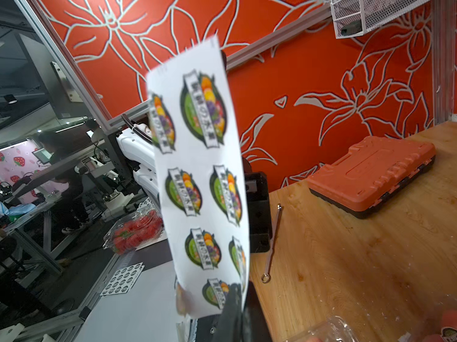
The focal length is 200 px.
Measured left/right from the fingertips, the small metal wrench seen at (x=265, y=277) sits 5 cm to the right.
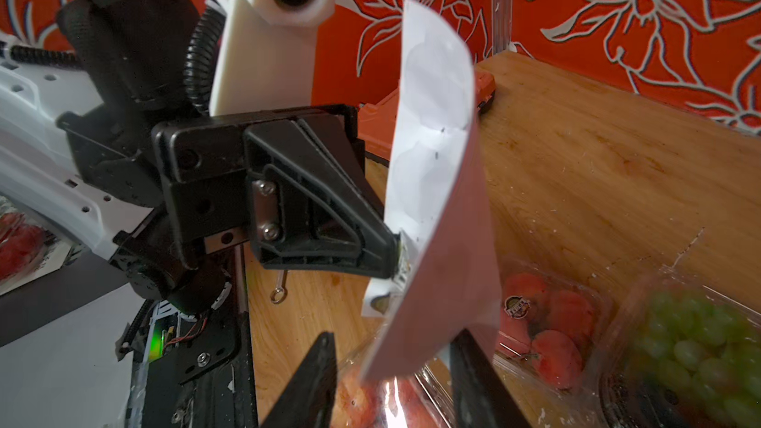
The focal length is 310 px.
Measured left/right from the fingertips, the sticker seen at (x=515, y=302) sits 11 cm to the right.
